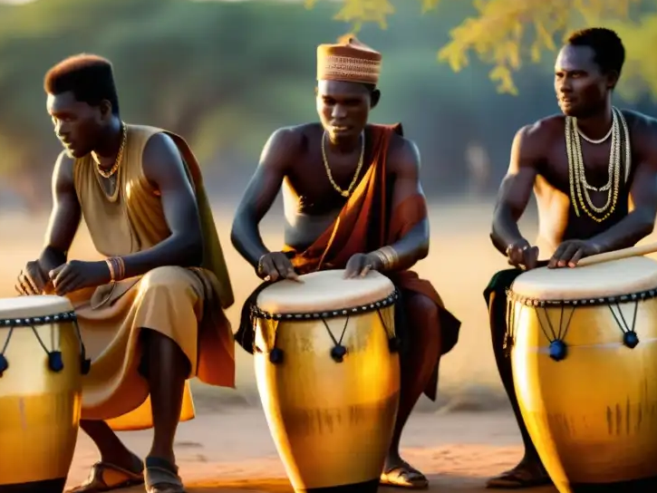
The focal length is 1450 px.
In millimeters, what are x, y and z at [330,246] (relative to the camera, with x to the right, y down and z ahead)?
(7, -2, 5848)

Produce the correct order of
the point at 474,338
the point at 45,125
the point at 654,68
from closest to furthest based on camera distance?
the point at 474,338 < the point at 654,68 < the point at 45,125

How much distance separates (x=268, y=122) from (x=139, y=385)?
2511 cm

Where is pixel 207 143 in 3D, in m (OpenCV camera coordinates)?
(-2.56, -2.17, 30.63)

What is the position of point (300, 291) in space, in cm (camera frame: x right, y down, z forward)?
(-10, 17, 535)

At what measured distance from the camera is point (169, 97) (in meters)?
29.9

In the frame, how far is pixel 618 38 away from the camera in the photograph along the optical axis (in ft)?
19.0

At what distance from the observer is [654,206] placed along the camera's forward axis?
5.67m

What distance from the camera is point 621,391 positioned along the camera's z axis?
5.10 m

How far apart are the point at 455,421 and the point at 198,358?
8.61ft

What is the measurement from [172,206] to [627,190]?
5.94 ft

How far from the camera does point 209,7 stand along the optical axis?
1217 inches

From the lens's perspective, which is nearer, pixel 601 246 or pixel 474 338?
pixel 601 246

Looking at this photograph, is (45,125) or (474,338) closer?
(474,338)

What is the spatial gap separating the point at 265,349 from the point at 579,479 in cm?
124

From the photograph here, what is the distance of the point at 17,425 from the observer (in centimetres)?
525

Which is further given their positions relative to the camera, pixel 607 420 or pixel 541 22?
pixel 541 22

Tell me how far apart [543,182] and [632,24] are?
57.7ft

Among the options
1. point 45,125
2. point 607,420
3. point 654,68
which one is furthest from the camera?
point 45,125

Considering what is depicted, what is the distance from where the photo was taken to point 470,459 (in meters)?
6.78

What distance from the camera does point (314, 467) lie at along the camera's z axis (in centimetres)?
538

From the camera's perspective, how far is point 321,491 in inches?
214

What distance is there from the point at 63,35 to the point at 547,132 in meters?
25.8
